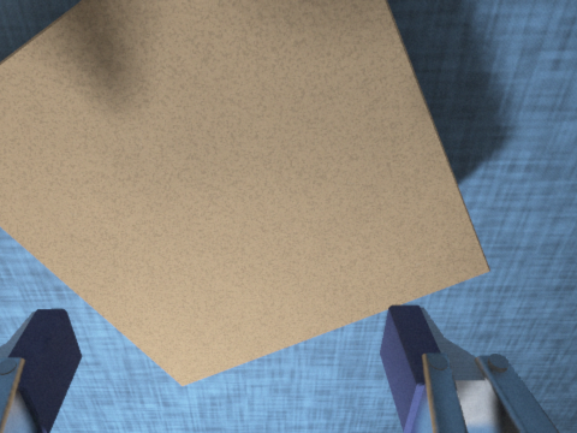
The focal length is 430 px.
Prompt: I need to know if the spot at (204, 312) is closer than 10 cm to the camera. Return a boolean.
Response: false

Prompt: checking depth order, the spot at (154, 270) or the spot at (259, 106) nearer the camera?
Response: the spot at (259, 106)

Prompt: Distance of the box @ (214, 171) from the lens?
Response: 18.3 cm

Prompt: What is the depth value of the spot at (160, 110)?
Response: 16.6 cm

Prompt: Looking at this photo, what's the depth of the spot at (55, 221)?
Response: 19.3 cm

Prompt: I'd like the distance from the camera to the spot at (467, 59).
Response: 23.2 cm

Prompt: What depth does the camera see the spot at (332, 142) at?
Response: 17.9 cm

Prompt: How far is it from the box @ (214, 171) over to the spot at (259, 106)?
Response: 3.4 cm

